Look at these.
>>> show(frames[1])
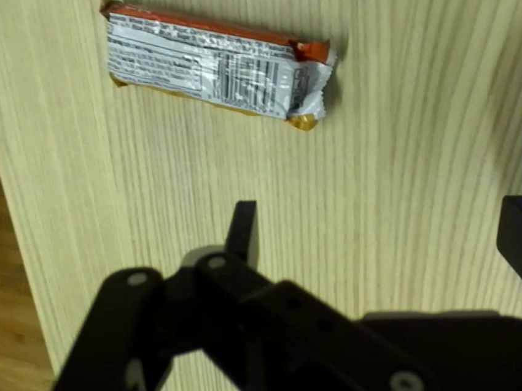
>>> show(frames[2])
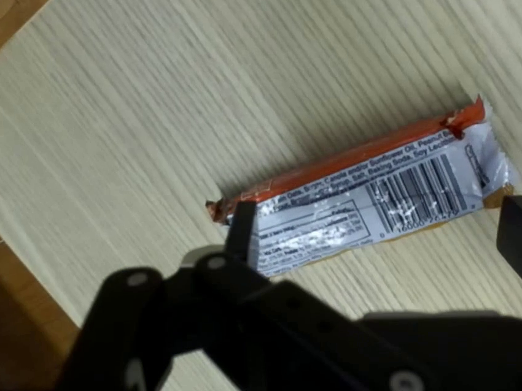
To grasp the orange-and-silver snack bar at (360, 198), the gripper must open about 4 cm.
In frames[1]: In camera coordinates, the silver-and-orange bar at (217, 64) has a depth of 21 cm.
